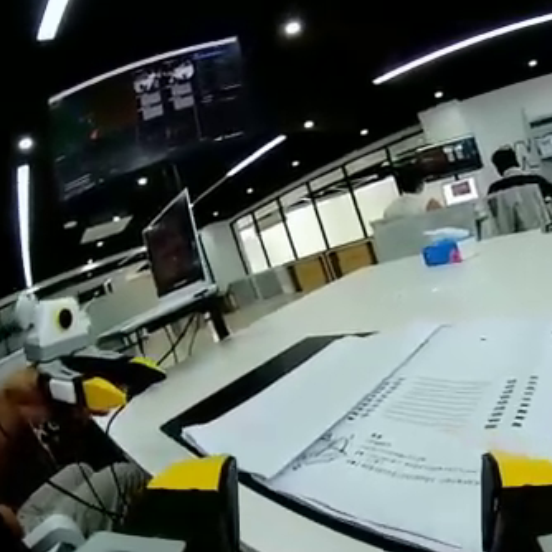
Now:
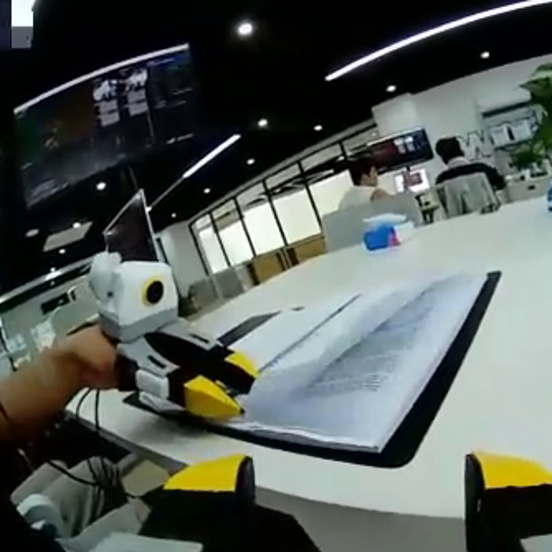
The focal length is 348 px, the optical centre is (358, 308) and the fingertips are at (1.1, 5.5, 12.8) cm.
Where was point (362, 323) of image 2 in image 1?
[448, 360]
